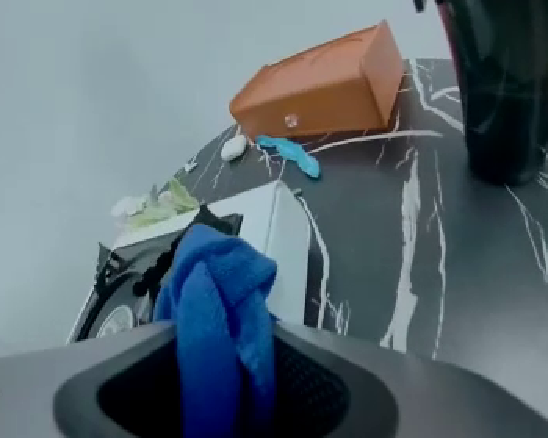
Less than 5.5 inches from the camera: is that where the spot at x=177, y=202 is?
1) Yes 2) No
2
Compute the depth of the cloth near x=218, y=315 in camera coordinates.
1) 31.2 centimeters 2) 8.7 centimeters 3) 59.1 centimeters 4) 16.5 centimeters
2
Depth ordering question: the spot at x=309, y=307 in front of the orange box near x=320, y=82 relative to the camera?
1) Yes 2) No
1
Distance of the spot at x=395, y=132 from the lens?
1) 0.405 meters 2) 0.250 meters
2
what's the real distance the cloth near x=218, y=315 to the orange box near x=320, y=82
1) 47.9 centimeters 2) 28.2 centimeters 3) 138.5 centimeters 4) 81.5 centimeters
2
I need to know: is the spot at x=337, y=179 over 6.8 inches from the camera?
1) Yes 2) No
1
